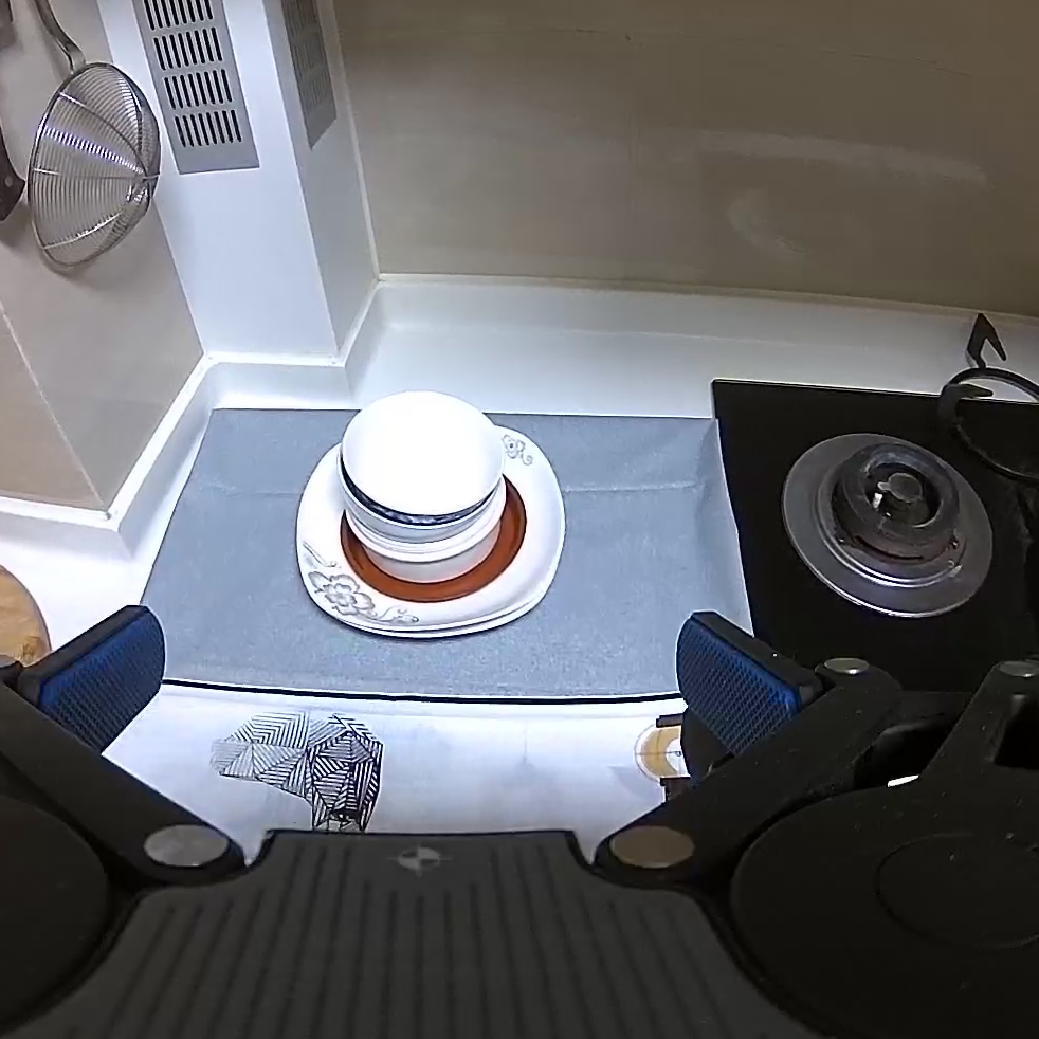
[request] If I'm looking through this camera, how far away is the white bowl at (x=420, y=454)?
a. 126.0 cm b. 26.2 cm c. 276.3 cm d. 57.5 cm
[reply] d. 57.5 cm
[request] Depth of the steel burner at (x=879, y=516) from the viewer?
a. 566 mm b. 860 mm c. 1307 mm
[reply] a. 566 mm
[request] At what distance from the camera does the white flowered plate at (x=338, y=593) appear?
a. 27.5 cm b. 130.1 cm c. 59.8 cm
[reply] c. 59.8 cm
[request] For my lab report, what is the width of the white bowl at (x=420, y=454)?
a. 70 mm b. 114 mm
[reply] b. 114 mm
